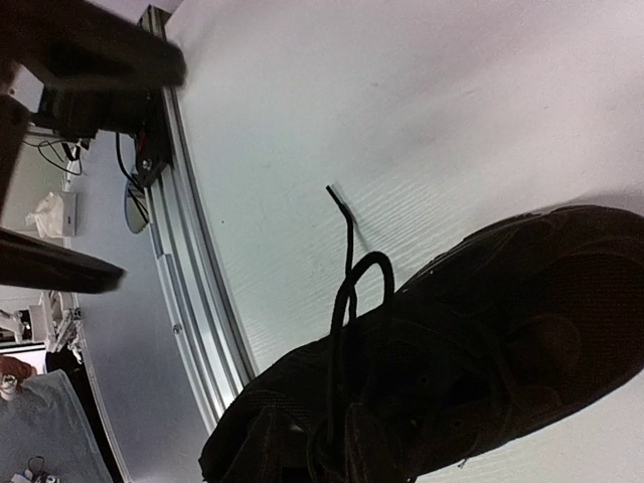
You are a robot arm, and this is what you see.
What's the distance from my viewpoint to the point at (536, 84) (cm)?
That's 16.0 cm.
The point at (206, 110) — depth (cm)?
34.6 cm or so.
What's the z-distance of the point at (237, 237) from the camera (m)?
Its depth is about 0.311 m.
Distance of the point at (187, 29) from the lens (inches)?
It's 15.2 in away.
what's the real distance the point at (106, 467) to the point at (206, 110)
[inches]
Just about 39.9 in.
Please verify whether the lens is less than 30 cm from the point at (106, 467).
nope
